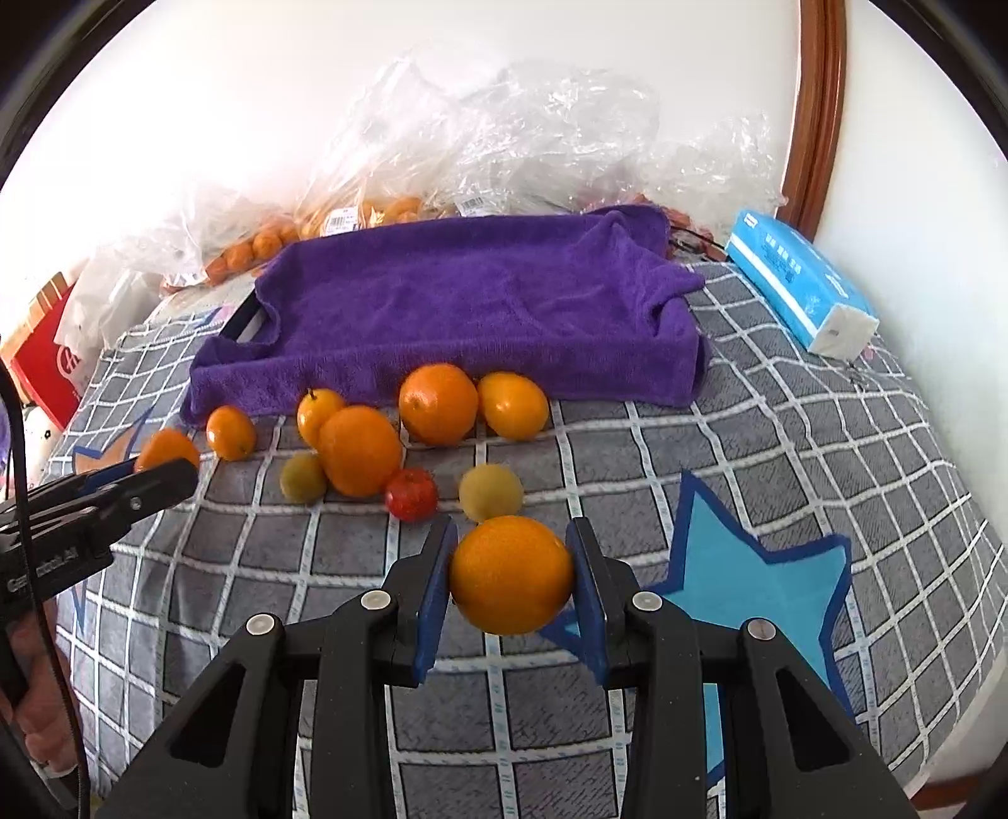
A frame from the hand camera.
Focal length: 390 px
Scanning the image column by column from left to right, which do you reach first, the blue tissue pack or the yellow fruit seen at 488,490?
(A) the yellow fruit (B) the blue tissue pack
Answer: A
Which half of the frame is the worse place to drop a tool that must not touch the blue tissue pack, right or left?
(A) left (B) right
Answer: B
